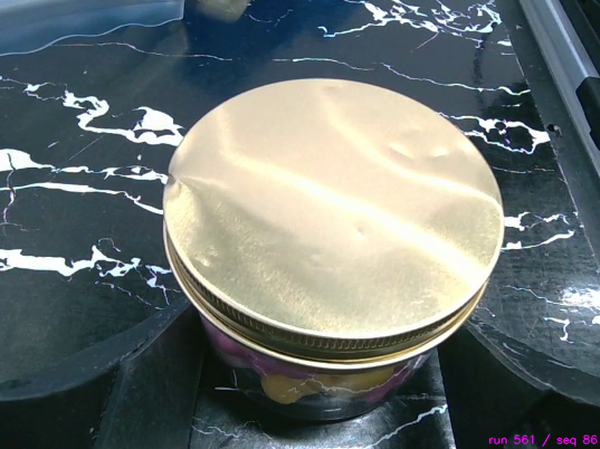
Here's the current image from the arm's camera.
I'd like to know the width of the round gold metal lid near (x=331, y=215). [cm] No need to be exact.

8 cm

